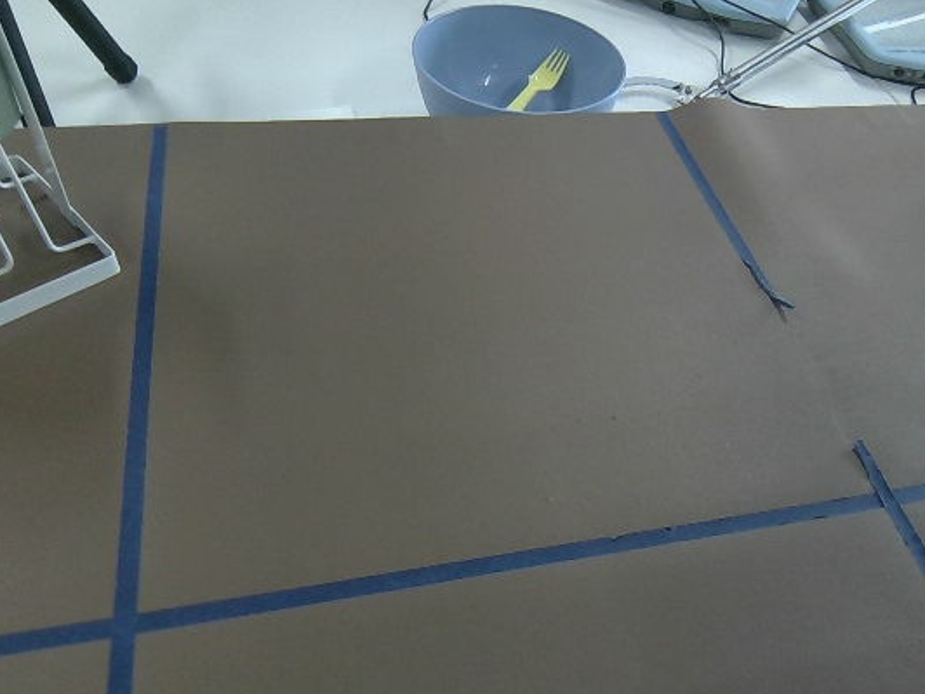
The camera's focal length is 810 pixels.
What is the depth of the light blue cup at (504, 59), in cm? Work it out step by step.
Actual size ≈ 19.0 cm
Opposite edges: (414, 62), (621, 56)
Apparent size = √((621 - 414)² + (62 - 56)²) = 207 px
Distance = focal length × actual size / apparent size = 810 × 19.0 / 207 = 74.3 cm
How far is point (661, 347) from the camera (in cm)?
51.4
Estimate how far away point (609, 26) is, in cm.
97.7
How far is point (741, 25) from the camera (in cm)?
99.6
